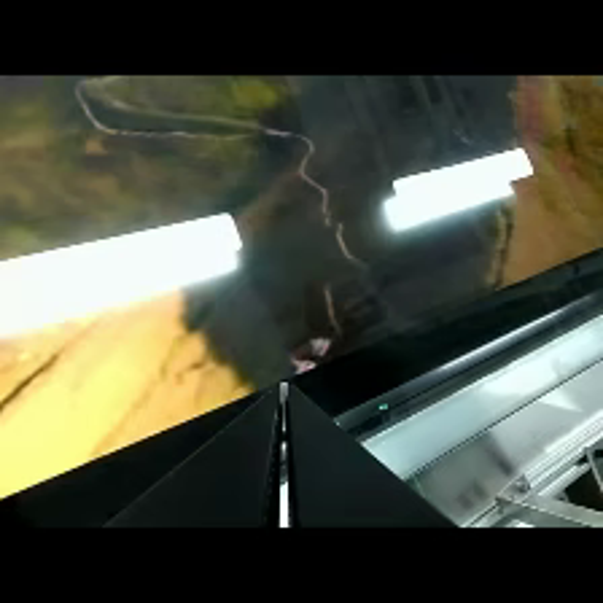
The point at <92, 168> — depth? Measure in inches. 17.2 in or so.
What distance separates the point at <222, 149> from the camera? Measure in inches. Somewhere near 19.3 in.
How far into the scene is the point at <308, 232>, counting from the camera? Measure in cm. Approximately 51.5 cm.
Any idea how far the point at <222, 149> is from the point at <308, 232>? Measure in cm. About 9.3 cm, straight-line.
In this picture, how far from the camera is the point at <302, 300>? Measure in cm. Around 50.0 cm.
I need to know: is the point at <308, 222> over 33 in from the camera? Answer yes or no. no
